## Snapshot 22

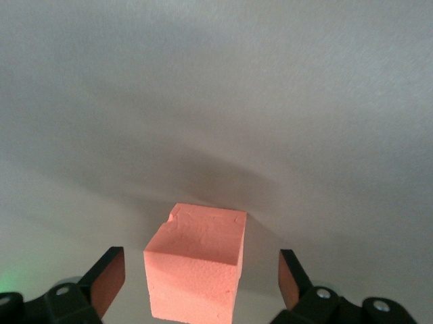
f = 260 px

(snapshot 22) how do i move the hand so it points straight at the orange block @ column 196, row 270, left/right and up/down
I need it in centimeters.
left: 0.3, then down: 0.0
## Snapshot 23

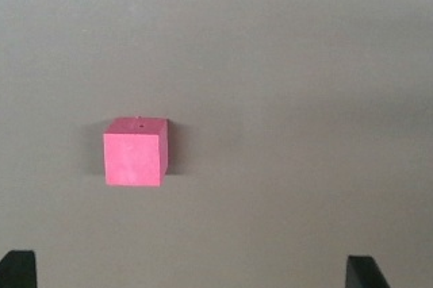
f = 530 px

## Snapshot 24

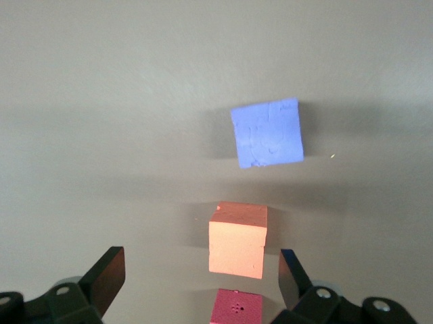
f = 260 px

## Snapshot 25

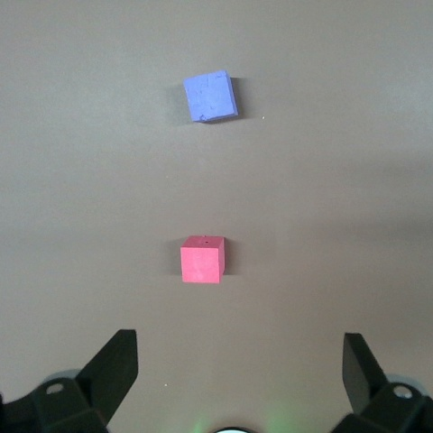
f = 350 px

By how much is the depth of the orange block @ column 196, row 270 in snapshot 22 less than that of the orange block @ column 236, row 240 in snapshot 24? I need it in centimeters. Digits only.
11.6
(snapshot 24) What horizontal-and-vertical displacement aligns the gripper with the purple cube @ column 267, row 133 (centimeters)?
right: 5.6, then up: 8.4
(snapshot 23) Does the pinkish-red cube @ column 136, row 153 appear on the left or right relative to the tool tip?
left
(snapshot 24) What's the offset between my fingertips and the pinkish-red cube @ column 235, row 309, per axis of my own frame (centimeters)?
right: 3.2, then down: 13.3, then forward: 15.2
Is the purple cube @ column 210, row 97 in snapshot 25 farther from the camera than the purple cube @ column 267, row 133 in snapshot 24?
yep
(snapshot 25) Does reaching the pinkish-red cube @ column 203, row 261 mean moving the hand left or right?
left
